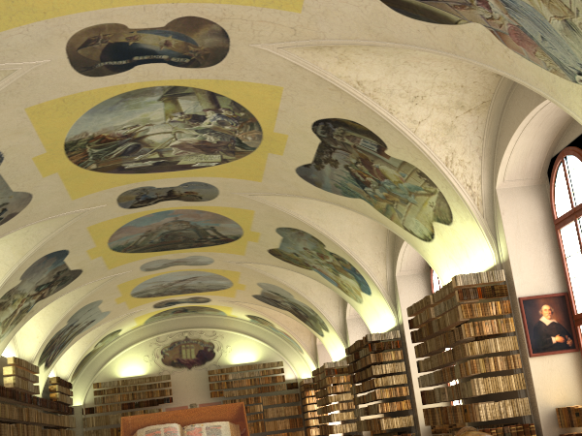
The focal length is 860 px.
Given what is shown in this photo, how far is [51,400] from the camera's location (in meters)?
32.1

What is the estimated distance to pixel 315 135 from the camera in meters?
16.1

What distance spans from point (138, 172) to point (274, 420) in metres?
21.7

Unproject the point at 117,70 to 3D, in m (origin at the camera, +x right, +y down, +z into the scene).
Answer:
(-2.73, -2.33, 13.54)

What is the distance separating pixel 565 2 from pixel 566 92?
1.48 m

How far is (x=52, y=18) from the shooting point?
11.6 m

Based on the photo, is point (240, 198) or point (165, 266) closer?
point (240, 198)

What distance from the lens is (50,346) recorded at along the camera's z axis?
98.5ft

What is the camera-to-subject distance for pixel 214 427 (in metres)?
8.42

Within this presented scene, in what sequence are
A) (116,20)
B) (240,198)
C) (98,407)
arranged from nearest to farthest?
(116,20), (240,198), (98,407)

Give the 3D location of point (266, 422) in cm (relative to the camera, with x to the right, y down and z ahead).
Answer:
(-109, 903, 3770)

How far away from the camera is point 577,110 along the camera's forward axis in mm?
10720

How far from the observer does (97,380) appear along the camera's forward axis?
38.3 metres

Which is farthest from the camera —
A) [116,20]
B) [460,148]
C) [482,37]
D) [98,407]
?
[98,407]

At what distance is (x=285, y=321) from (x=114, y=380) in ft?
27.1

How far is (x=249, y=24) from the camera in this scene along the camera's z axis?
12.4 metres

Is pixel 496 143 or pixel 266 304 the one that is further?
pixel 266 304

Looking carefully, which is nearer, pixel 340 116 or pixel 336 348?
pixel 340 116

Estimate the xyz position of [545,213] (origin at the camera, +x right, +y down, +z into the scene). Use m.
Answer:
(4.37, -0.07, 14.87)

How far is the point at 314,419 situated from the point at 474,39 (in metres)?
28.1

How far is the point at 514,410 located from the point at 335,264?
1035cm

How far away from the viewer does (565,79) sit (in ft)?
34.5

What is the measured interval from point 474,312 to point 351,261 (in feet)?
27.8
